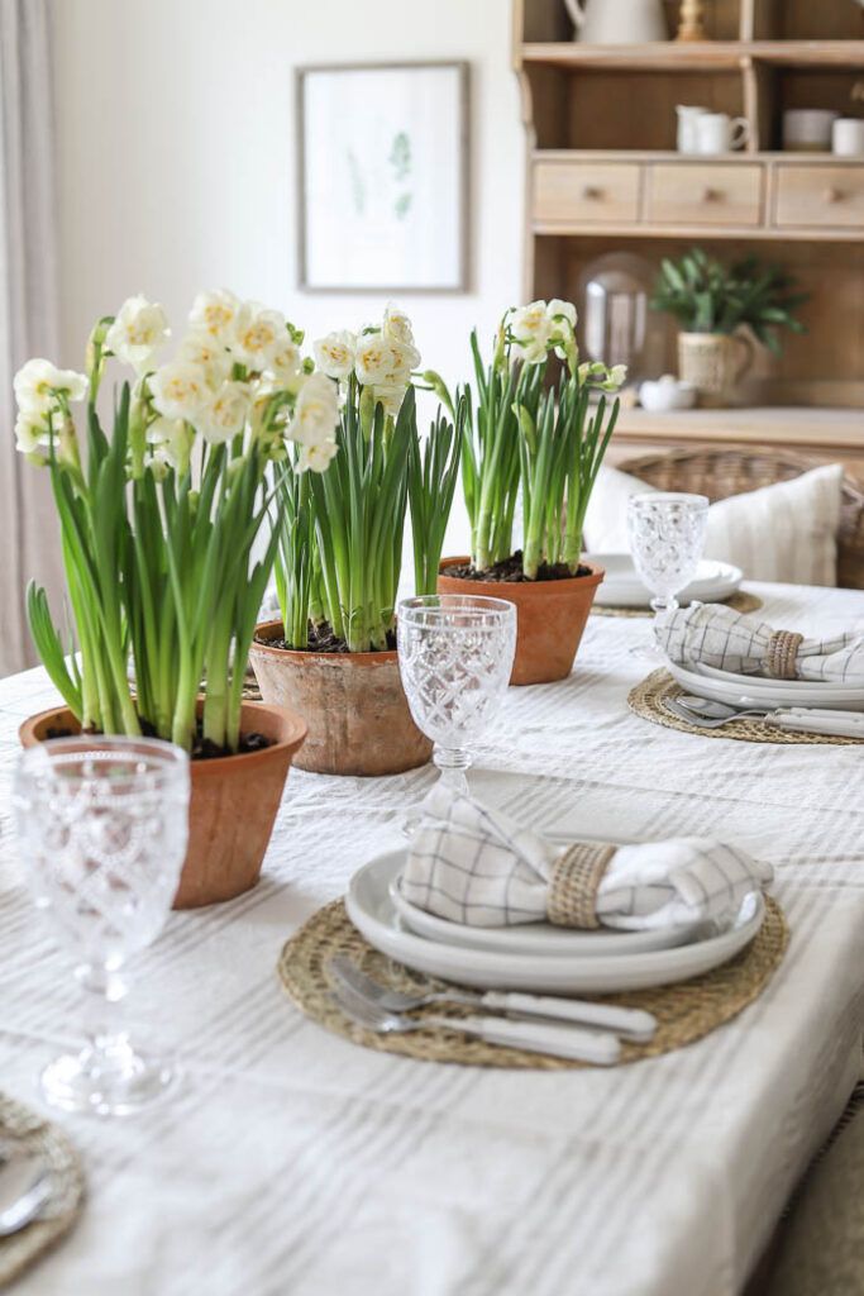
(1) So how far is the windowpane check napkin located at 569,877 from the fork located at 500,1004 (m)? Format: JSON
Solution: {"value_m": 0.12}
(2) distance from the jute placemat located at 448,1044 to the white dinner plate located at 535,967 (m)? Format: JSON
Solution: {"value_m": 0.07}
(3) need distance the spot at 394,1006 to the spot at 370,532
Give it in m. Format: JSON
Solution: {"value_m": 0.64}
